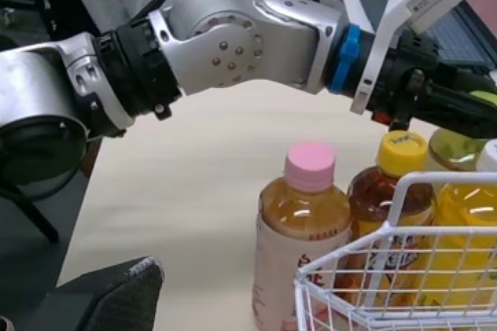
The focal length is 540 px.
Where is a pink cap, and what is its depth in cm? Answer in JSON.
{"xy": [308, 162], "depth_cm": 32.4}
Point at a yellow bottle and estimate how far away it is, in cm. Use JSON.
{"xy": [472, 203], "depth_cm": 35.2}
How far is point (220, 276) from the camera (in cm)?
45.0
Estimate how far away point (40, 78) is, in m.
0.340
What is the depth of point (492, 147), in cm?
34.5
